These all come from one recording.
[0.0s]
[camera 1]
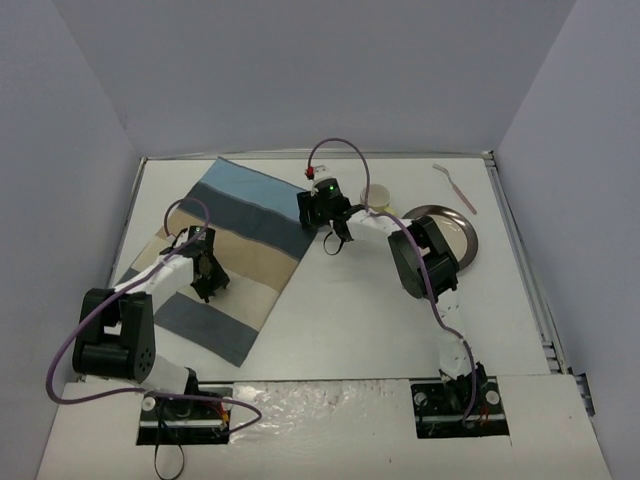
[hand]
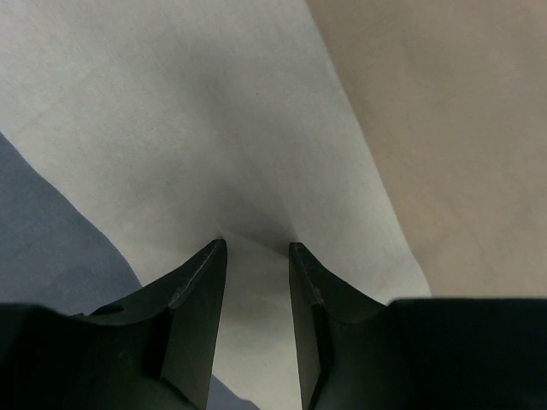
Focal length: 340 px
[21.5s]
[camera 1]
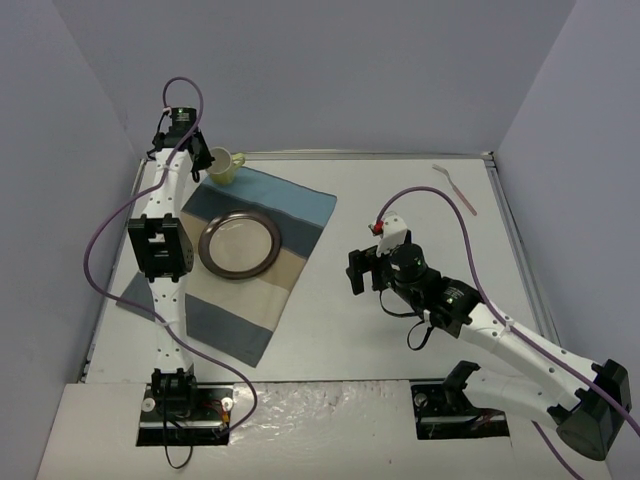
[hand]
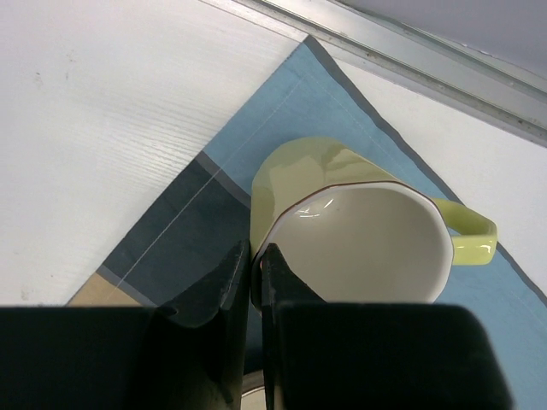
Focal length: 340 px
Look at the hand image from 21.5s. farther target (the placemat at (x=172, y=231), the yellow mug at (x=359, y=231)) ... The placemat.
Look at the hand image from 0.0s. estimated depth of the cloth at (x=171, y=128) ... 0.12m.
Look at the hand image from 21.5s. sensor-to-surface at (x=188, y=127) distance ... 0.24m.
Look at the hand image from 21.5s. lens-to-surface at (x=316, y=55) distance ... 0.25m.
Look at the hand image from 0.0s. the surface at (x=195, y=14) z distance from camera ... 0.11m.
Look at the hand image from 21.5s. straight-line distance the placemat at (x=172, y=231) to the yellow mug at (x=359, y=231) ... 0.14m.
